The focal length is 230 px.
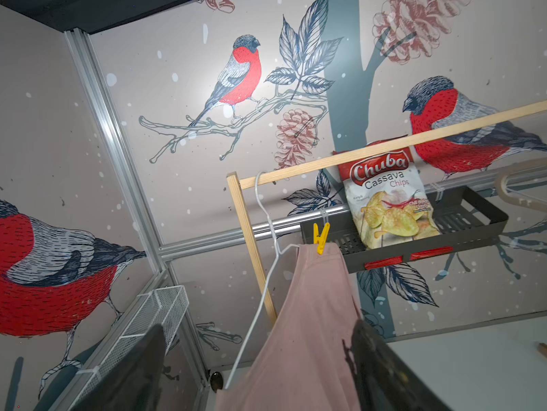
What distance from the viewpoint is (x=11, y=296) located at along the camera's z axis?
29.1 cm

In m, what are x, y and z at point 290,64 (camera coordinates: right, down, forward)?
(0.037, -0.315, 0.549)

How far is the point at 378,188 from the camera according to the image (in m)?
0.553

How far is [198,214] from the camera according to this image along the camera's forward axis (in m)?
0.632

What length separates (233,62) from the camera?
53.6cm

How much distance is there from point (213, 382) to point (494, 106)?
3.343 feet

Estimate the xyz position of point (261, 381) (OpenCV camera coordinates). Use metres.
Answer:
(-0.016, 0.193, 0.275)

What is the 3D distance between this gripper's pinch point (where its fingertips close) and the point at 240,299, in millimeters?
678

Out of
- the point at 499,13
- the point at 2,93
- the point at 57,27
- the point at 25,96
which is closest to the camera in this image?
the point at 2,93

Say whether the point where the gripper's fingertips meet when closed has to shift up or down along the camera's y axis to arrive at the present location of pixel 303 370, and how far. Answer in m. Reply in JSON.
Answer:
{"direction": "down", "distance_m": 0.164}

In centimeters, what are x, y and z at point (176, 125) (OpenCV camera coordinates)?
(-24.7, -19.0, 56.4)

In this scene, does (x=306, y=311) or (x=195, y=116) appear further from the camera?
(x=195, y=116)

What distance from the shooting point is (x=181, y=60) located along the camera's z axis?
52.3 centimetres

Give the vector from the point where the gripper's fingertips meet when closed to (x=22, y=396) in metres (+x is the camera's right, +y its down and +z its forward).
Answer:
(-0.327, 0.190, 0.189)

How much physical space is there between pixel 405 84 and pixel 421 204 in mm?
276

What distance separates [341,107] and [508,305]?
29.70 inches

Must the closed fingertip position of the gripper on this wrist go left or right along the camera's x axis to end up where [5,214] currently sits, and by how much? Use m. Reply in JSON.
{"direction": "left", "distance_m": 0.378}

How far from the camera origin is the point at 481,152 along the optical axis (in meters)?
0.639

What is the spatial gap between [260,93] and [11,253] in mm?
538

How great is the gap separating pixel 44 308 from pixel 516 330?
108.9 cm

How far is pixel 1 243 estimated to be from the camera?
29.0 cm

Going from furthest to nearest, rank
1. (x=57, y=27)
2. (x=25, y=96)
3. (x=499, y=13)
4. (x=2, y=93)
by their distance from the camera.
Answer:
(x=499, y=13) > (x=57, y=27) > (x=25, y=96) > (x=2, y=93)

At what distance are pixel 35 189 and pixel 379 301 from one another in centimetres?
87.8

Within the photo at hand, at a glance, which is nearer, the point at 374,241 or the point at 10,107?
the point at 10,107

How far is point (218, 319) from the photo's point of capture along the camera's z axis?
0.740 metres

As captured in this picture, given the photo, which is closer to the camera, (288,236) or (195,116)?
(195,116)

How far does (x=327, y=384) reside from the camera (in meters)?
0.368
